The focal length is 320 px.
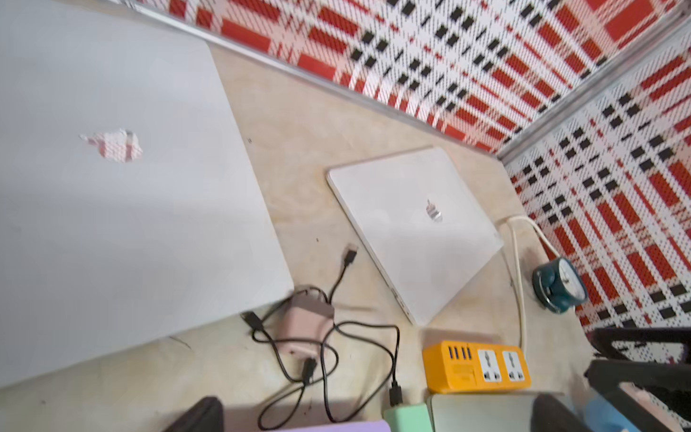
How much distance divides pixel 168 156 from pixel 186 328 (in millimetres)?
144

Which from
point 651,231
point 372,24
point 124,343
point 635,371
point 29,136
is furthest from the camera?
point 651,231

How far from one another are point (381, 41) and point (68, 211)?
47.0 centimetres

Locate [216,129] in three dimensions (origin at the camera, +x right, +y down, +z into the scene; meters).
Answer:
(-0.128, -0.081, 0.341)

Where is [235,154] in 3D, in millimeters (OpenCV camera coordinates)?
(-109, -57, 338)

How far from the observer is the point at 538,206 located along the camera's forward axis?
0.76m

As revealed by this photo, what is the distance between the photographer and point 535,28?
0.57 meters

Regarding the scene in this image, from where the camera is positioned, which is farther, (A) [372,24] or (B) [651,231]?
(B) [651,231]

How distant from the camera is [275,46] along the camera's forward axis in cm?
50.6

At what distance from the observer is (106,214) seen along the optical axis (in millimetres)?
250

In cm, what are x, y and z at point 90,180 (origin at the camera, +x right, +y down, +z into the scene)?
(-18.8, -2.4, 25.7)

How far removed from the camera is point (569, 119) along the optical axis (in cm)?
72.2

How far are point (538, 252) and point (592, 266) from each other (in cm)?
13.5

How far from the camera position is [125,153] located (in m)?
0.28

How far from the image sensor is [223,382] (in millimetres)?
245

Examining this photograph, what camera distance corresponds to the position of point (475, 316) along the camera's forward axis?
435 millimetres

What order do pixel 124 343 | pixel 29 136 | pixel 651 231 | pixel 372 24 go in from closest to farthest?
pixel 124 343
pixel 29 136
pixel 372 24
pixel 651 231

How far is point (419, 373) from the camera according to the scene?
1.110ft

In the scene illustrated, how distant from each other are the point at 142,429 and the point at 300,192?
0.24 m

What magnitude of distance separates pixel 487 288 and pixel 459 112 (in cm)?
38.4

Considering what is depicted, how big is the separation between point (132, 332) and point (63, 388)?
1.64 inches

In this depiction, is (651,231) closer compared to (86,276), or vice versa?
(86,276)

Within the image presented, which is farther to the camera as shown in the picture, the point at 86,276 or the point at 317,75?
the point at 317,75
